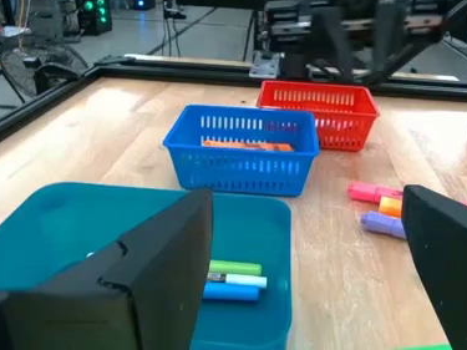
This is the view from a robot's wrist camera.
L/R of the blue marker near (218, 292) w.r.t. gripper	left
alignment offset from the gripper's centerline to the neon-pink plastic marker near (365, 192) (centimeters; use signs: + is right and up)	(+9.0, -14.7)
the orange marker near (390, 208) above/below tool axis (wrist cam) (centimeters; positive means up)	-14.5
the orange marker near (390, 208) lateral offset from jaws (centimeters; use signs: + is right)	+10.6
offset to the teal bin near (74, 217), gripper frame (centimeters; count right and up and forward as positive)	(-15.7, -11.0, +16.5)
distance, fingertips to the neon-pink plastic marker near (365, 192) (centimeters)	32.3
